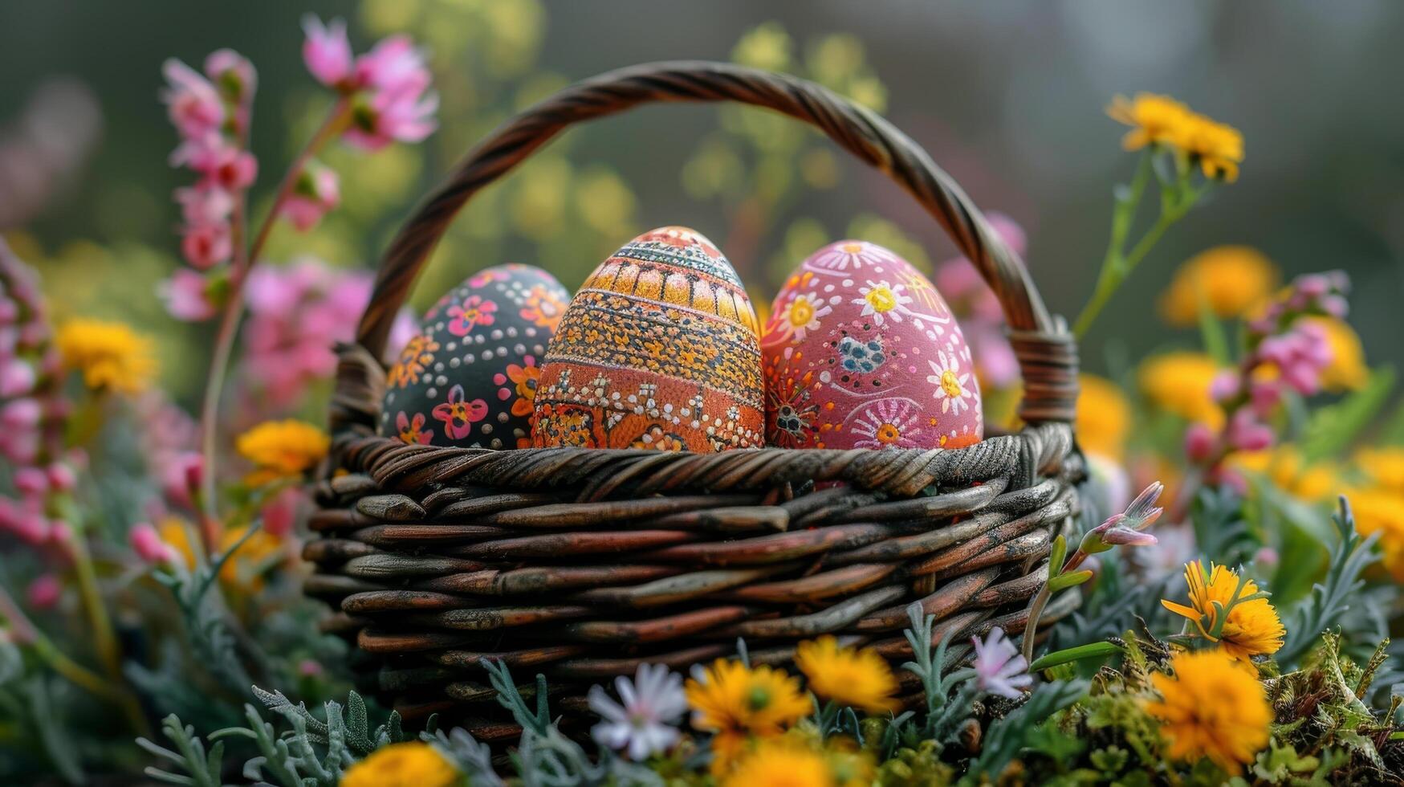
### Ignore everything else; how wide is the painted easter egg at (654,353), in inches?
about 1.8 inches

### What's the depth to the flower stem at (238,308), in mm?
about 267 millimetres

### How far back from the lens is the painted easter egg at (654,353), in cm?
about 20.5 centimetres

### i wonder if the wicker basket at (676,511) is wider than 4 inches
yes

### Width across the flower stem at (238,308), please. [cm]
about 0.3 centimetres

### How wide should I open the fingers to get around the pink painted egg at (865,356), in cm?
about 4.3 centimetres

